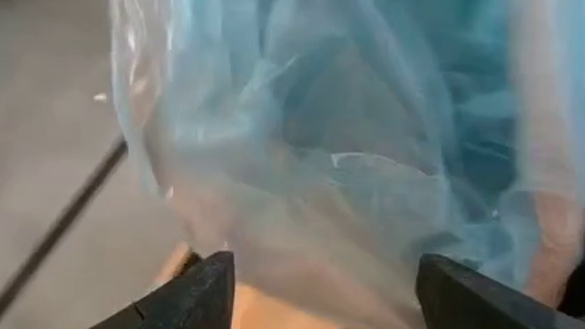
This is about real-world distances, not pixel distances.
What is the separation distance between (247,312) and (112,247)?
4.222 ft

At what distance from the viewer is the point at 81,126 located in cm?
186.5

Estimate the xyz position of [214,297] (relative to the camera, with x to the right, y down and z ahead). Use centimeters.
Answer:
(-1.5, 2.5, 8.4)

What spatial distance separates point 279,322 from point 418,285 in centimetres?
30.8

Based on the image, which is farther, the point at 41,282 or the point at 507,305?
the point at 41,282

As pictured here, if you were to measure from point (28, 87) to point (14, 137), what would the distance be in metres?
0.275

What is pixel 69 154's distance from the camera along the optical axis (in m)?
1.800

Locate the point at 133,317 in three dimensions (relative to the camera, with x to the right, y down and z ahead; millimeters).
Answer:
(-25, 24, 69)

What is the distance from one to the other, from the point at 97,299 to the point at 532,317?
1.596m

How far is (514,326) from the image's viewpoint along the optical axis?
2.66 inches

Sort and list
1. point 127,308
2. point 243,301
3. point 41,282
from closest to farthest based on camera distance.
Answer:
point 127,308
point 243,301
point 41,282

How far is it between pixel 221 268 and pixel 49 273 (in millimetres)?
1712

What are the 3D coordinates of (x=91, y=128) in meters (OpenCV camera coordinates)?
(-0.821, -0.144, 1.844)

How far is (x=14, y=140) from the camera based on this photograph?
1.907 m

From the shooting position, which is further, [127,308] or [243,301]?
[243,301]

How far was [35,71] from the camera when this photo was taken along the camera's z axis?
210.5 cm

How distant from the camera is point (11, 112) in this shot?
2002 mm

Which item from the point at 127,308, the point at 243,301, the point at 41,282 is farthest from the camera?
the point at 41,282

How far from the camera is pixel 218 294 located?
0.086 metres

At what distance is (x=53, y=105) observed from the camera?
1963 mm

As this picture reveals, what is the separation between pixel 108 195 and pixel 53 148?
1.276ft

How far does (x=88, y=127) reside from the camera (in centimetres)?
185.1

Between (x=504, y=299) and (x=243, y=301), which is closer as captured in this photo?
(x=504, y=299)
